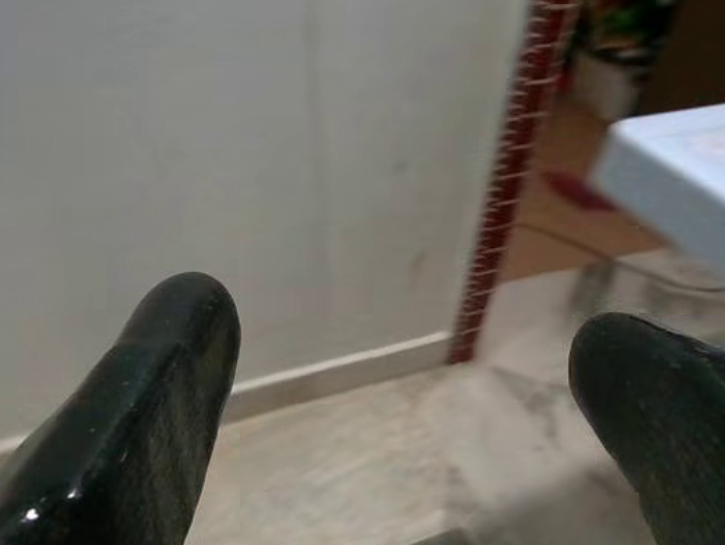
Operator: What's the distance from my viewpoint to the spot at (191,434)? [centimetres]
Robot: approx. 7.8cm
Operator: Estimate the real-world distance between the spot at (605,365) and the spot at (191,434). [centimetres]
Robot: approx. 6.7cm
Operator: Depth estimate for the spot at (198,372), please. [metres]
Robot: approx. 0.080m
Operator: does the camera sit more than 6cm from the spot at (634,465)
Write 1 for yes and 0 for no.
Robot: 1
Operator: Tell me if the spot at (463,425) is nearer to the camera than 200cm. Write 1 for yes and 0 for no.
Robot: 1
